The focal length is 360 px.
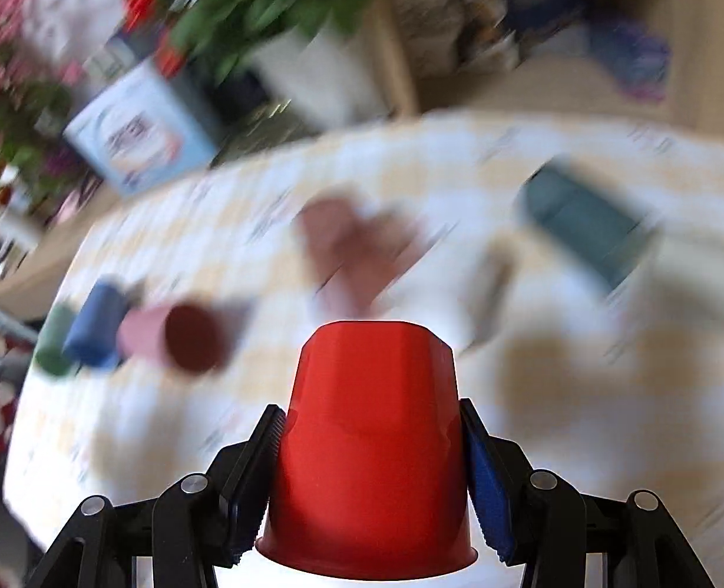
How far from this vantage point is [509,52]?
46.7 centimetres

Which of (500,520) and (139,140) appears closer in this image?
(500,520)

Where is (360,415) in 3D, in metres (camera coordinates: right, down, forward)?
(0.000, 0.030, 0.088)

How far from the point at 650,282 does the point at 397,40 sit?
339mm

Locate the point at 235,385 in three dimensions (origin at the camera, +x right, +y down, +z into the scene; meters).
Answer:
(-0.107, 0.075, 0.287)

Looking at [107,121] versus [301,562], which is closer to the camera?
[301,562]

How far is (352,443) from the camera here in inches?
3.29

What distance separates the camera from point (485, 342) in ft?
0.795

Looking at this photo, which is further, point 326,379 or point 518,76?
point 518,76

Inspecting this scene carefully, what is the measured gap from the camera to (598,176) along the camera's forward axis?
291 millimetres

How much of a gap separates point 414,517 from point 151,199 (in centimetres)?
64.1

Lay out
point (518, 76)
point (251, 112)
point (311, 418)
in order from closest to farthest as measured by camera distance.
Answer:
1. point (311, 418)
2. point (518, 76)
3. point (251, 112)

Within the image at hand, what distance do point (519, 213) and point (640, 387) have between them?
17.6 cm

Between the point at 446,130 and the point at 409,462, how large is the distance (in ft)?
1.281

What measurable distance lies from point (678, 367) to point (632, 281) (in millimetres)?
77

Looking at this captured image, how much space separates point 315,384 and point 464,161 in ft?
1.054

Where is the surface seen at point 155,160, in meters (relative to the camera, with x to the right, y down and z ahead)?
(-0.391, -0.262, 0.585)

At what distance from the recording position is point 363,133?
424 millimetres

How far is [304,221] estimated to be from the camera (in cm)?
27.7

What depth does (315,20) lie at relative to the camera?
26.6 centimetres

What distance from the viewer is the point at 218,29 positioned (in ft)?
0.959

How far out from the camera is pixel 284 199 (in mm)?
400

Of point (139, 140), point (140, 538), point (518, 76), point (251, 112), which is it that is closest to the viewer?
point (140, 538)
